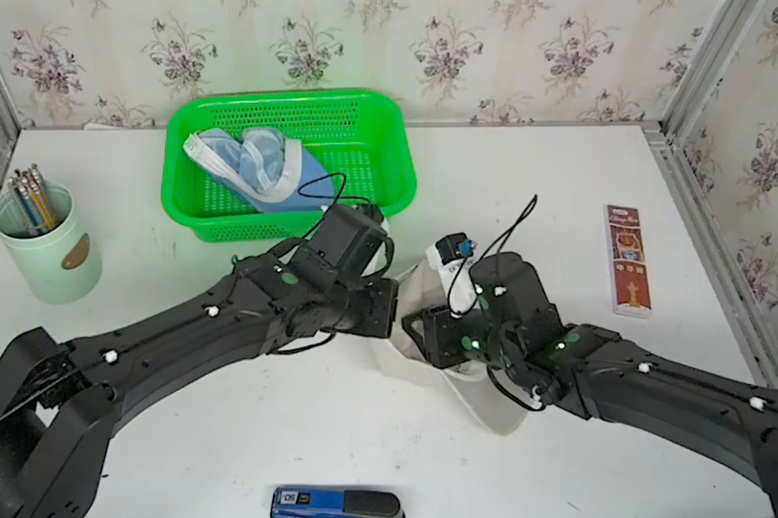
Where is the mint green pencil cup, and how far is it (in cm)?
(60, 264), 93.8 cm
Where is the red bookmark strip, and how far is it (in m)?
(629, 277), 1.022 m
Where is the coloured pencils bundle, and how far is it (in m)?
(35, 204), 0.923 m
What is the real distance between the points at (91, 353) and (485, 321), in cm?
40.6
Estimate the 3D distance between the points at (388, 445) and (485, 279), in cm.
30.3
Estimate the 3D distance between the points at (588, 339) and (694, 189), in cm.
69.7
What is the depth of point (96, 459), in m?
0.45
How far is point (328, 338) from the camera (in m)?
0.75
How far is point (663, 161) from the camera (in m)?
1.21
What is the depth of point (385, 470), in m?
0.86
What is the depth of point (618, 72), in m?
1.20
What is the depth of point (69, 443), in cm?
43.7
